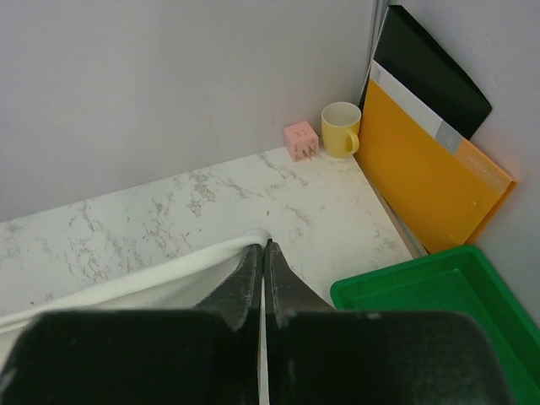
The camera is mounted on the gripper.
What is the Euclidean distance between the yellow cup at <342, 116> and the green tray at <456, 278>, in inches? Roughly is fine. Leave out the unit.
15
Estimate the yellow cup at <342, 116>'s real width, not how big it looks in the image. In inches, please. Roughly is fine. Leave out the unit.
3
